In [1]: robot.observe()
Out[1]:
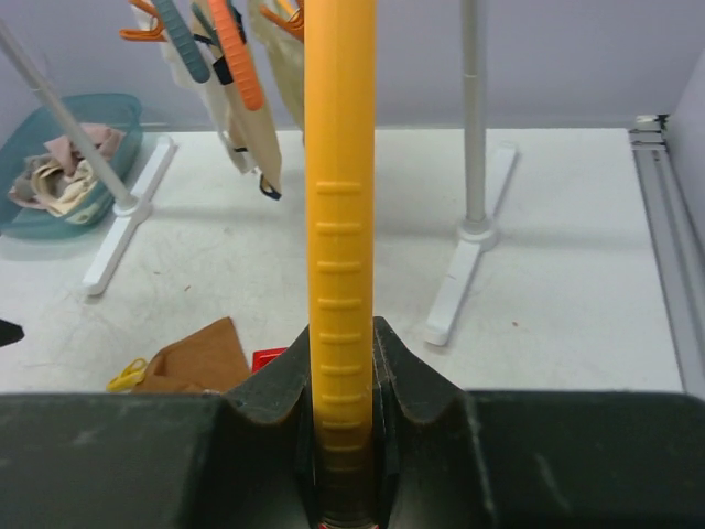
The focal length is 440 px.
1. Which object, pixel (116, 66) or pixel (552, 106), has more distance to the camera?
Of pixel (116, 66) and pixel (552, 106), the more remote from the camera is pixel (116, 66).
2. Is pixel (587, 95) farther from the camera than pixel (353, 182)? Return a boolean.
true
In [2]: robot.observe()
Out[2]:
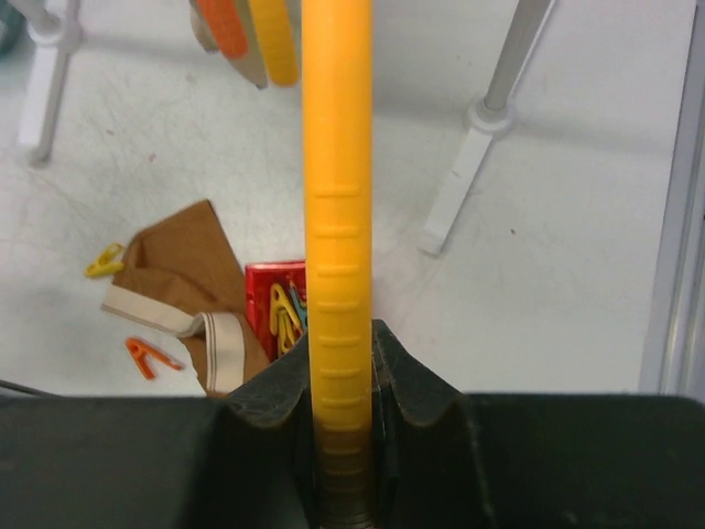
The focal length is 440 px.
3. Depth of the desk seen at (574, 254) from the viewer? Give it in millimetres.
The desk seen at (574, 254) is at a depth of 509 mm.
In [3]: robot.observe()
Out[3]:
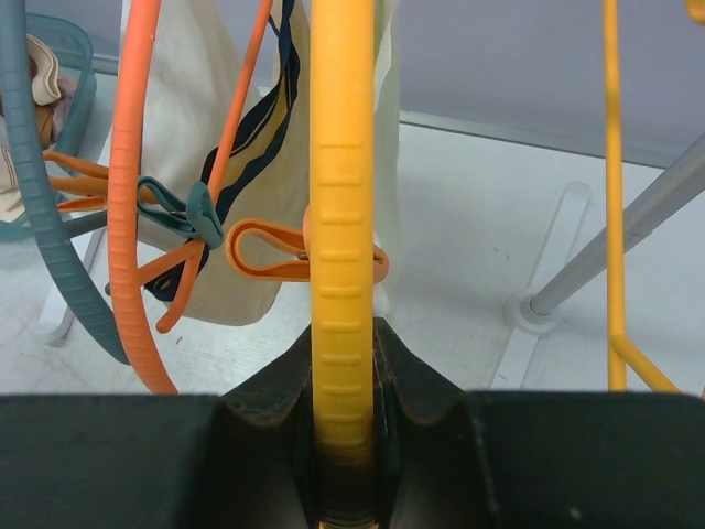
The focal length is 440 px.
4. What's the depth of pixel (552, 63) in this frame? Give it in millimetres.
In camera coordinates, pixel (552, 63) has a depth of 510 mm.
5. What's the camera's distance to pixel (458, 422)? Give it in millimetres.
From where the picture was taken, pixel (458, 422) is about 35 mm away.
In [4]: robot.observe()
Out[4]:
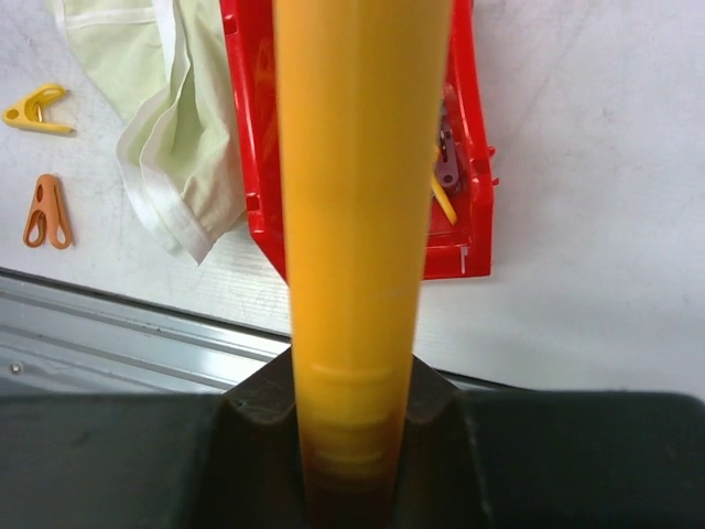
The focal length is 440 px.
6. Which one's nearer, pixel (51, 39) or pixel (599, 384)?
Checking pixel (51, 39) against pixel (599, 384), the one with less depth is pixel (599, 384).
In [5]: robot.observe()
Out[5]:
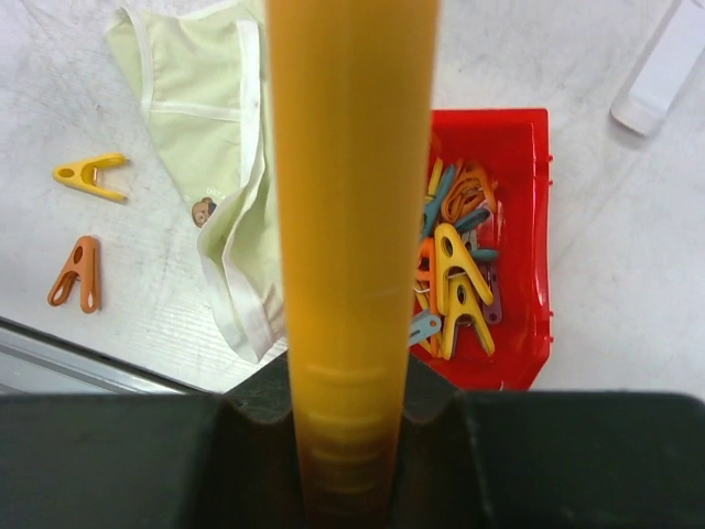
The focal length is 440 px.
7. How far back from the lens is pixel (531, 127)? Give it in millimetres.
From where the picture was taken, pixel (531, 127) is about 241 mm away.
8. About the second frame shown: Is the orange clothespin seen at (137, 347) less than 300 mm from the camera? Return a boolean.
false
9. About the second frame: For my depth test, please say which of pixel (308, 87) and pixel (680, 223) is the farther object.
Of pixel (308, 87) and pixel (680, 223), the one farther from the camera is pixel (680, 223).
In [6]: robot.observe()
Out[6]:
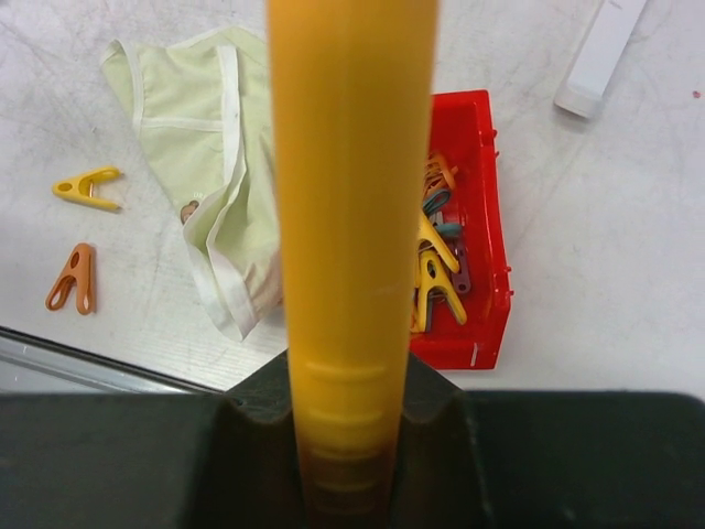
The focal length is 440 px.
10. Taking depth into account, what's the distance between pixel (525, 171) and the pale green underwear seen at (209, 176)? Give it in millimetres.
Measured point to point, pixel (525, 171) and the pale green underwear seen at (209, 176) are 257 mm apart.
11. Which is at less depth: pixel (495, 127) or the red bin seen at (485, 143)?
The nearer to the camera, of pixel (495, 127) and the red bin seen at (485, 143), is the red bin seen at (485, 143).
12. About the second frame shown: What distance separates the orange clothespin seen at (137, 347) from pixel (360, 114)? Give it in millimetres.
Going straight from the orange clothespin seen at (137, 347) to pixel (360, 114) covers 554 mm.
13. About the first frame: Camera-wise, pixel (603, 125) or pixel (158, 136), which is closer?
Of the two, pixel (603, 125) and pixel (158, 136), the one nearest the camera is pixel (603, 125).
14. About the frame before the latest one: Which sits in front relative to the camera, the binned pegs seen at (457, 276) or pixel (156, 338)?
Between the binned pegs seen at (457, 276) and pixel (156, 338), the one that comes first in depth is the binned pegs seen at (457, 276).
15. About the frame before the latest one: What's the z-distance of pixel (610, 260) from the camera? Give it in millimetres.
Pixel (610, 260) sits 311 mm from the camera.
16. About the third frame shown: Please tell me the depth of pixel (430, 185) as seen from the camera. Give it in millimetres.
Along the camera's viewing axis, pixel (430, 185) is 598 mm out.
